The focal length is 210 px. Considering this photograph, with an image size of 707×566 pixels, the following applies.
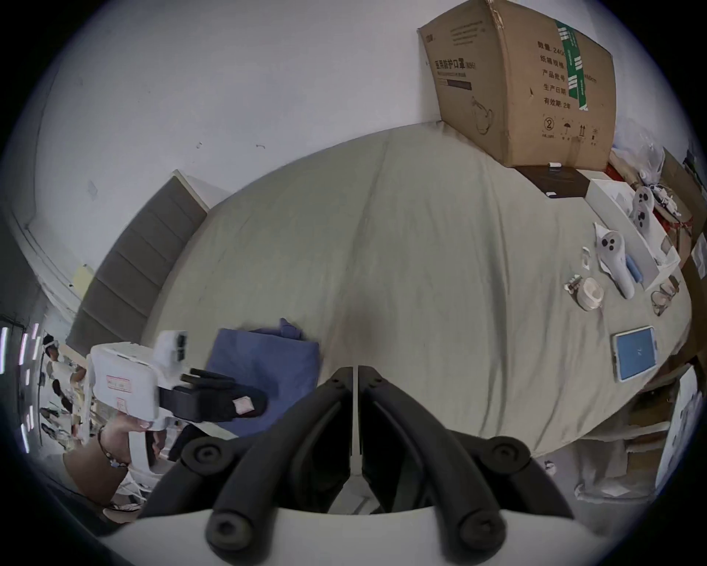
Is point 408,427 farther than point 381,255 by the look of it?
No

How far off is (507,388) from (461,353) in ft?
0.26

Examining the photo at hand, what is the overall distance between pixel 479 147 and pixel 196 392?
894mm

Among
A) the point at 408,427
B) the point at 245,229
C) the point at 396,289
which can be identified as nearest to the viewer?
the point at 408,427

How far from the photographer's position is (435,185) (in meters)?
0.44

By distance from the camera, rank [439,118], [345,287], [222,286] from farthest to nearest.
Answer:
[439,118]
[222,286]
[345,287]

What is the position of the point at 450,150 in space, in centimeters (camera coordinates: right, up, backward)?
(31.4, 42.8, -53.8)

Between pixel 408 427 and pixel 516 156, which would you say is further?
pixel 516 156

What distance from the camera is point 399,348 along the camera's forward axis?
0.27m

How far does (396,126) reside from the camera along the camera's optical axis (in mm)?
831

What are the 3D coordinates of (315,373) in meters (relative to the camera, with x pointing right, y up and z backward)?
(-0.054, -0.131, -0.281)

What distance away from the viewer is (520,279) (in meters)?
0.25

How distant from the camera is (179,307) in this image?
0.56 meters

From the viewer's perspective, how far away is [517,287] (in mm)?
250

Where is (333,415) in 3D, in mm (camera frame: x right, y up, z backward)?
(-8, -51, -71)

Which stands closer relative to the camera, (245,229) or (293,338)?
(293,338)

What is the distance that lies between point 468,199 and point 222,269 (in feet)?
2.26

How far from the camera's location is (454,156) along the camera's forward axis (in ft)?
1.67

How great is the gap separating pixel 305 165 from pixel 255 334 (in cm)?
79.9

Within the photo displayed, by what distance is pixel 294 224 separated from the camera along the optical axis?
21.32 inches

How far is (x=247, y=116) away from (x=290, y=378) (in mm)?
1164

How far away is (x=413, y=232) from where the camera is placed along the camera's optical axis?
37.9cm

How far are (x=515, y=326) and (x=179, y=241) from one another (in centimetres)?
140.4
